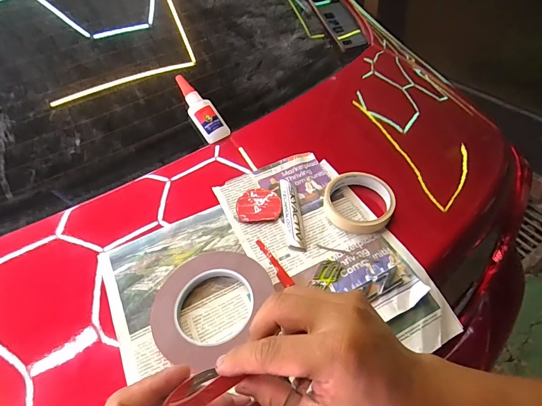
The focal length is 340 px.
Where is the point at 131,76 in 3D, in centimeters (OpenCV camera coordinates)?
(-21.2, -19.4, 54.3)

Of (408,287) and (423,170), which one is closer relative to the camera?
(408,287)

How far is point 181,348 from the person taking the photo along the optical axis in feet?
1.100

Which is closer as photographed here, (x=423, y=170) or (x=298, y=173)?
(x=298, y=173)

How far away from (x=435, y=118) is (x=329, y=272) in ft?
3.067

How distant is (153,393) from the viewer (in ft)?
0.760

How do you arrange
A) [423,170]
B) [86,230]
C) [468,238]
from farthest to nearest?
[423,170] → [468,238] → [86,230]

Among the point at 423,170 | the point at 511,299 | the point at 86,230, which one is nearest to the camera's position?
the point at 86,230

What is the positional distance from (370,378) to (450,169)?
1092 millimetres

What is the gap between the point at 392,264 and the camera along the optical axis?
38.2 centimetres

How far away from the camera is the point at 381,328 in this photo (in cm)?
23.7

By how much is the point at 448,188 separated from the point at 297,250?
3.190 feet

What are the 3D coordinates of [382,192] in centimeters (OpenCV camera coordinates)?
(14.7, -1.4, 44.5)

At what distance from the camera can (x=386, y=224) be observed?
42.0cm

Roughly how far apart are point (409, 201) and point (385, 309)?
111.6 cm

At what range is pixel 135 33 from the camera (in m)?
0.573

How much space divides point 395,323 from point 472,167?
89.7 cm

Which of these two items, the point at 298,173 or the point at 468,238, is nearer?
the point at 298,173

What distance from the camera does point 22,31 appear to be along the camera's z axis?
544 mm

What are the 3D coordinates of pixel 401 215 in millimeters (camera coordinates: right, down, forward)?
(554, 53, 1415)

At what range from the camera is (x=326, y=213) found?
436 millimetres

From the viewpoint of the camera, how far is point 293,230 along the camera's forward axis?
41.9 cm

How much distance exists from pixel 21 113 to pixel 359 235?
19.31 inches
